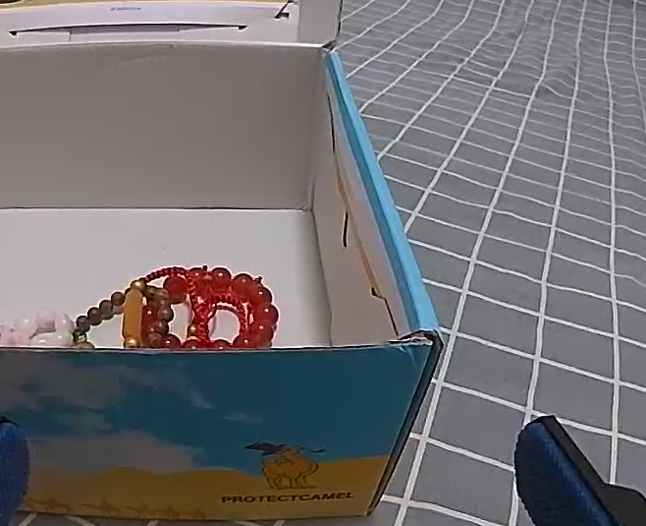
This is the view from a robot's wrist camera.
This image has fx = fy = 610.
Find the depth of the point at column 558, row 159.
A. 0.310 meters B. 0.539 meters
B
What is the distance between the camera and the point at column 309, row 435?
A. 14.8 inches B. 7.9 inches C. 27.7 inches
B
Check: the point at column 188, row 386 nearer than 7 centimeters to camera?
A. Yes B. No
B
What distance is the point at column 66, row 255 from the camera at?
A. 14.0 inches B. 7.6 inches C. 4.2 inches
A
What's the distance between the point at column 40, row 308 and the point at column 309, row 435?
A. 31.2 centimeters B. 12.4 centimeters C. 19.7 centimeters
C
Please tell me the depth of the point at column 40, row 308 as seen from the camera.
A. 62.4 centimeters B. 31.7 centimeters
B
